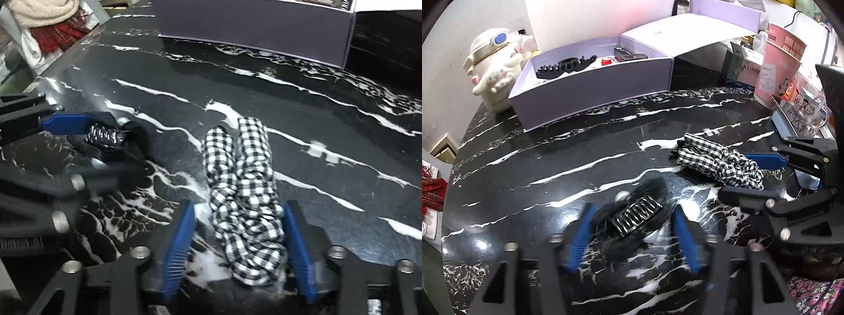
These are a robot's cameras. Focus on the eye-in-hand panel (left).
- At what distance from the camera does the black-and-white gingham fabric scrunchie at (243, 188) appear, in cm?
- 11.1cm
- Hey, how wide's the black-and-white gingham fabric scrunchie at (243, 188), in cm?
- 3.3cm
